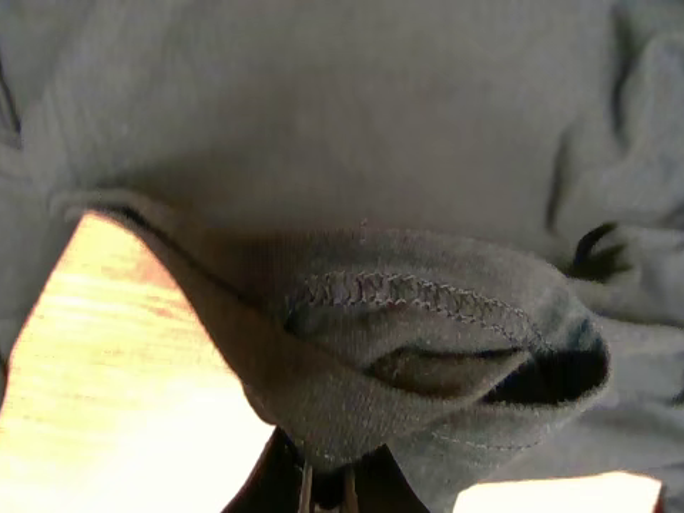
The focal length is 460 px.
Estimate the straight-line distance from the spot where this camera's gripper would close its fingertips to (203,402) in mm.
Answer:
207

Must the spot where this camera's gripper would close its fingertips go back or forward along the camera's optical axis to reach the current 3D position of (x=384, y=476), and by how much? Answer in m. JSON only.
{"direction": "back", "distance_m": 0.032}

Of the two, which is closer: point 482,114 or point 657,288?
point 482,114

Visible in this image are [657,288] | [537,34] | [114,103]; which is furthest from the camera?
[657,288]

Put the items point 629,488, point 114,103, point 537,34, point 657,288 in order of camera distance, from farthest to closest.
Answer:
point 629,488
point 657,288
point 537,34
point 114,103

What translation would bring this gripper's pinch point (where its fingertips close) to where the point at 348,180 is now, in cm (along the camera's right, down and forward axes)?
(0.7, -7.8, 17.4)

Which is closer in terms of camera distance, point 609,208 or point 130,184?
point 130,184

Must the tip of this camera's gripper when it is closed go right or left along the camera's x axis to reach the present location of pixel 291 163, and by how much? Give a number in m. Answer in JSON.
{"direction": "left", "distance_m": 0.026}

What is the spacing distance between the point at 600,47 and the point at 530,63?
4.3 centimetres

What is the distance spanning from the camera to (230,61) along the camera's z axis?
24.8cm

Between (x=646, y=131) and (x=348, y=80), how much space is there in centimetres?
18.1

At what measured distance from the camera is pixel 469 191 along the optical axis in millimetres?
280

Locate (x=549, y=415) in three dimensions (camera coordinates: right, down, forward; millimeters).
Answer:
(79, 61, 177)

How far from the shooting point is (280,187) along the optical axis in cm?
26.3

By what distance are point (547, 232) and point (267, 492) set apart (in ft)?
0.884

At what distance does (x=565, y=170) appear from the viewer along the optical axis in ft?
0.919

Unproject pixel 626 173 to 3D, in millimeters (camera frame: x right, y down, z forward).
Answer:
(171, -50, 282)

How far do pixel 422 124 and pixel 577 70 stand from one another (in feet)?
0.318

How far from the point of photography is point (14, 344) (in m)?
0.262

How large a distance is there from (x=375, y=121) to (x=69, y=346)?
0.222 meters

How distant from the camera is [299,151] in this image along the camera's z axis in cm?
26.4

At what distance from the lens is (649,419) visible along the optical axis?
301mm

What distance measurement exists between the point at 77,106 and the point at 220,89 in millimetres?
73

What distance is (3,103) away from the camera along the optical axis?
0.757 ft

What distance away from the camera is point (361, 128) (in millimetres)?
266

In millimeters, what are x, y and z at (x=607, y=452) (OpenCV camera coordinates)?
(173, 127, 302)
